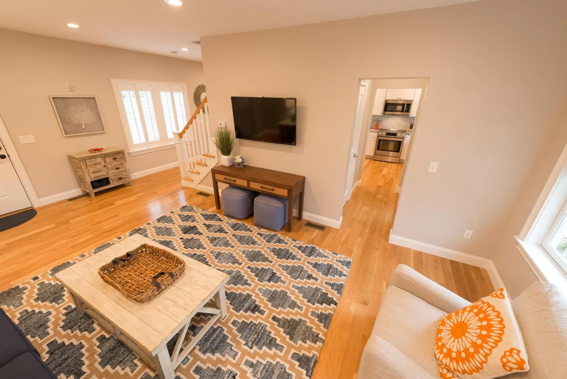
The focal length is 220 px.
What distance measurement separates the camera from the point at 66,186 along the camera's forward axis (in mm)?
3891

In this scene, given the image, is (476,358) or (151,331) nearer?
(476,358)

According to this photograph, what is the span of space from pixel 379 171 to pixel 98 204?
20.3 feet

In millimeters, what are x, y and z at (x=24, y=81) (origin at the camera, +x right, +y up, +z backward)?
(-3850, 1608, -3203)

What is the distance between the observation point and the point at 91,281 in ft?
5.31

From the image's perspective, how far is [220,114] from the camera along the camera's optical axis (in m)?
3.50

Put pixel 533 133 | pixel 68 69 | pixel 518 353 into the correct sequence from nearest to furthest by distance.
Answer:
pixel 518 353 < pixel 533 133 < pixel 68 69

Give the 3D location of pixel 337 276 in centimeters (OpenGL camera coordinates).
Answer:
(59, -95, -235)

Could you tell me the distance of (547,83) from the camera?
5.93ft

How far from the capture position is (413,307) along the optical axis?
1450 mm

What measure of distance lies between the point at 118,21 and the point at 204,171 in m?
2.35

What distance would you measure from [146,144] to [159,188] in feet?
4.18

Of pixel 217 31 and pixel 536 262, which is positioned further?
pixel 217 31

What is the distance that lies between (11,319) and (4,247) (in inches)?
64.0

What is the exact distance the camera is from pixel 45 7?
2.18m

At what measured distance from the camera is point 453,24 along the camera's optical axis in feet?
6.33

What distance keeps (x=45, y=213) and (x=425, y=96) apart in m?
5.56

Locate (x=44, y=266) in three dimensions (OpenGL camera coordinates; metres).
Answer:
(-2.68, -0.86, -2.41)

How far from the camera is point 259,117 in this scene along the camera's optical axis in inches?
120

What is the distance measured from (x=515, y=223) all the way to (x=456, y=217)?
46 cm

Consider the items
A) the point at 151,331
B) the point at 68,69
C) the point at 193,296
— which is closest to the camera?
the point at 151,331

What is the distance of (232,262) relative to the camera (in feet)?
8.22

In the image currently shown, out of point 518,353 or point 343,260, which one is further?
point 343,260
